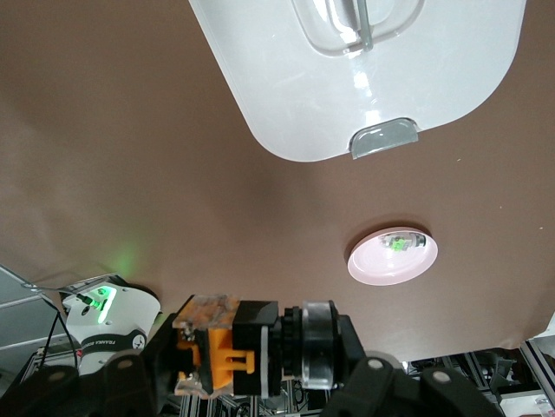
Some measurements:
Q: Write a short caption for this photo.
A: A robot's view of a brown work surface with a pale pink dish and a glossy white object.
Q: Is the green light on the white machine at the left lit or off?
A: Lit
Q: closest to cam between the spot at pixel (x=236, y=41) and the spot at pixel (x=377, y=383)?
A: The spot at pixel (x=377, y=383)
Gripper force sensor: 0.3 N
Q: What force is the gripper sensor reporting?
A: The gripper force sensor reports 0.3 N.
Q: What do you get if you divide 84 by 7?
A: 12
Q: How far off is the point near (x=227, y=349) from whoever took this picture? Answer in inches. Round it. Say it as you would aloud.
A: Five inches
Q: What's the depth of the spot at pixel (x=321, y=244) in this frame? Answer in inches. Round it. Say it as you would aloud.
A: Twenty-six inches
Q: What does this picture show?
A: It shows a brown surface with a large glossy white object and a small pale pink round dish on it, with robot equipment along the bottom of the view.
